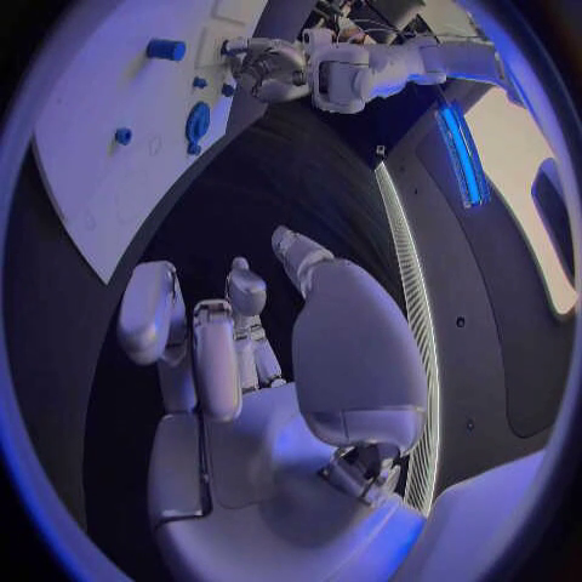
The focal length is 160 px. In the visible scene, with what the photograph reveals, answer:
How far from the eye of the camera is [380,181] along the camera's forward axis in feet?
6.73

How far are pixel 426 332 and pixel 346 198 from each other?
1.12 m

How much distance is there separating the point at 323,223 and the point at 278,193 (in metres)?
0.33

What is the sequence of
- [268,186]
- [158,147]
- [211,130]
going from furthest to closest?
[268,186] > [211,130] > [158,147]

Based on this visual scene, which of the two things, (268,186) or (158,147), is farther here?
(268,186)

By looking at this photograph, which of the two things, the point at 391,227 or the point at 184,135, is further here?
the point at 391,227

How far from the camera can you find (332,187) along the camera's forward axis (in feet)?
4.03

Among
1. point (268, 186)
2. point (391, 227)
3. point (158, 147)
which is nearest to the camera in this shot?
point (158, 147)

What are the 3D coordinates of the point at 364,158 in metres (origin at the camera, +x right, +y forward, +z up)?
(1.308, 2.201, 1.788)

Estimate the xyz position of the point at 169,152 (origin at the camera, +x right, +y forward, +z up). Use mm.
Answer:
(-182, 181, 175)

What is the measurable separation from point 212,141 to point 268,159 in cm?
76.3

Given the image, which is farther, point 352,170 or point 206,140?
point 352,170

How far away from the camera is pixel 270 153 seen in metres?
0.97

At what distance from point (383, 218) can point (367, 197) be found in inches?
11.01

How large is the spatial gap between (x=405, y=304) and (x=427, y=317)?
23.9 centimetres

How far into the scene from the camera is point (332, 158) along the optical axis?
1.47 m

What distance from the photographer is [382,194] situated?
76.15 inches

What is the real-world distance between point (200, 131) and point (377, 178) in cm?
277.4

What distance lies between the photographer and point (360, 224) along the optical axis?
126.4 cm

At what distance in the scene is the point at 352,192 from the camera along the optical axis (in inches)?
55.02

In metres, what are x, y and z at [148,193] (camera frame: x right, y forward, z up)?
(-0.207, 0.178, 0.119)

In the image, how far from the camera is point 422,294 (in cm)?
110.7

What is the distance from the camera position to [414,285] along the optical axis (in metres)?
1.20
